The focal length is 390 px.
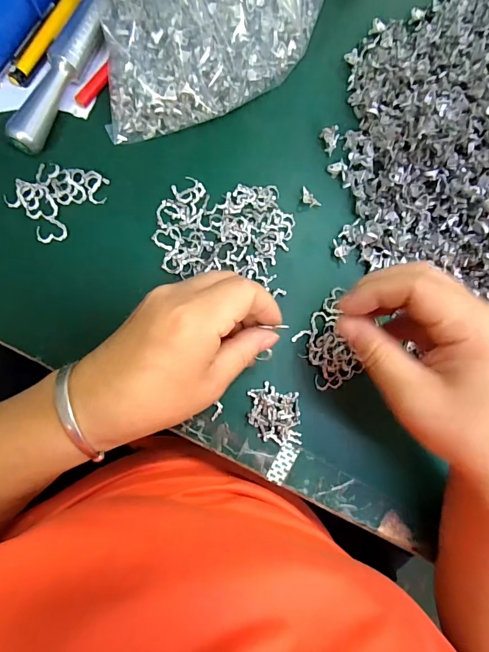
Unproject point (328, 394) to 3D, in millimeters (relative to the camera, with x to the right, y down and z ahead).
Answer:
(61, 49, 283)

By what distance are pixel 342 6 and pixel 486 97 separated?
13.9 cm

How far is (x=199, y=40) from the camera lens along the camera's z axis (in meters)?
0.26

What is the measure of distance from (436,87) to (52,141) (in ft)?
0.86

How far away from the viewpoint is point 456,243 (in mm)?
271

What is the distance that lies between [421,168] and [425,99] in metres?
0.04

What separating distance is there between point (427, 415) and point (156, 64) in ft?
0.88

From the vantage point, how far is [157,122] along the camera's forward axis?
0.27 m

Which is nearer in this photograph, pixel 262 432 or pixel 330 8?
pixel 262 432

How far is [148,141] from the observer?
27.5 cm

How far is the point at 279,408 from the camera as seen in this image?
269mm

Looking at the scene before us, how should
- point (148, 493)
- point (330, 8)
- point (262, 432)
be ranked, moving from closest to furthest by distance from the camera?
point (148, 493) → point (262, 432) → point (330, 8)

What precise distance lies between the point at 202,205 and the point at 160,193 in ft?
0.10

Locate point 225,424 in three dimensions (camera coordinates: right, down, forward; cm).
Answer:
(-1.3, 6.8, 26.9)

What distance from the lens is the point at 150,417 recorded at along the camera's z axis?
192mm

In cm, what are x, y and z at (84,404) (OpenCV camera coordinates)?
(-7.8, 3.8, 19.1)

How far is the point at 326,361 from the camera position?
0.891ft

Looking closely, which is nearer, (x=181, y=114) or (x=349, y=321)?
(x=349, y=321)

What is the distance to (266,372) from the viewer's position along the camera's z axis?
27.3cm

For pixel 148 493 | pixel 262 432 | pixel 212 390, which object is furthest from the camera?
pixel 262 432

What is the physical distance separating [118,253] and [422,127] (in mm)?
221

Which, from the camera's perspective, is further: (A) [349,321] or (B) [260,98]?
(B) [260,98]

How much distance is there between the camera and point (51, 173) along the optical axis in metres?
0.26
